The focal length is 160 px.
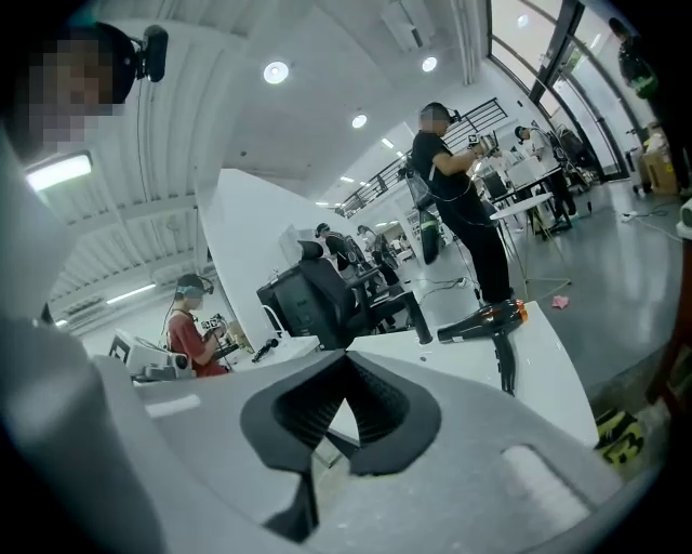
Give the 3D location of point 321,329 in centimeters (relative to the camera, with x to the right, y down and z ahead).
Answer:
(-21.3, 51.3, 137.8)

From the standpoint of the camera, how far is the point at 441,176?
2.759ft

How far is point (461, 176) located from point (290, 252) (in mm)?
2579

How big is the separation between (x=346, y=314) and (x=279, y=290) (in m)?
0.77

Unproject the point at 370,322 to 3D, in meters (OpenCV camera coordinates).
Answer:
(0.161, 0.345, 1.050)

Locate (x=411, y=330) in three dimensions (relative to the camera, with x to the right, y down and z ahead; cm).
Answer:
(23.7, 21.6, 55.1)

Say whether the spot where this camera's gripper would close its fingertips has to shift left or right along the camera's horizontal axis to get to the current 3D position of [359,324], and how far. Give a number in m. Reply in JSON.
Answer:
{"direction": "right", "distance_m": 0.102}

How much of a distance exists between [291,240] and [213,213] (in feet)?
4.44

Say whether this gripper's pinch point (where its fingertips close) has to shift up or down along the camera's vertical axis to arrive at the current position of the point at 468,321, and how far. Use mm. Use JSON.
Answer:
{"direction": "down", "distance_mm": 77}

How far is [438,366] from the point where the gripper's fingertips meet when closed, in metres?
0.40

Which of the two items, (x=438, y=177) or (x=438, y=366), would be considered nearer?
(x=438, y=366)

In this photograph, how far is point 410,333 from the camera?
0.54m

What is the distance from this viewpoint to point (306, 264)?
49.78 inches

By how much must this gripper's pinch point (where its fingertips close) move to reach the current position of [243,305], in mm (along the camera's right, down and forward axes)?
(-980, 282, 1308)

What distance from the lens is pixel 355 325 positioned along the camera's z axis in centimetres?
114.1

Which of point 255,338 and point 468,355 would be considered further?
point 255,338

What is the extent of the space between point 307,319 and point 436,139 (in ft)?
5.60

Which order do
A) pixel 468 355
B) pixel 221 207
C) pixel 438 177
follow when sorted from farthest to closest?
pixel 221 207 > pixel 438 177 > pixel 468 355

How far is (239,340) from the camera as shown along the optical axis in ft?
4.99

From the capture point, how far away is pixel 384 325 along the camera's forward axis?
1.26 metres

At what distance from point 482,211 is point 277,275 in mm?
1718

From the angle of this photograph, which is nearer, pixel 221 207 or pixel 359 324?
pixel 359 324

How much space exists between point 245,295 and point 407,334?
1521 millimetres

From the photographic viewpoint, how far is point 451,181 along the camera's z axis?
820 millimetres

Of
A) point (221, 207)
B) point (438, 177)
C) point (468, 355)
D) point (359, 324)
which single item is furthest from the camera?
point (221, 207)

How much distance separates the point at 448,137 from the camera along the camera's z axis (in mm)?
3664

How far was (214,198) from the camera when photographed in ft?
4.74
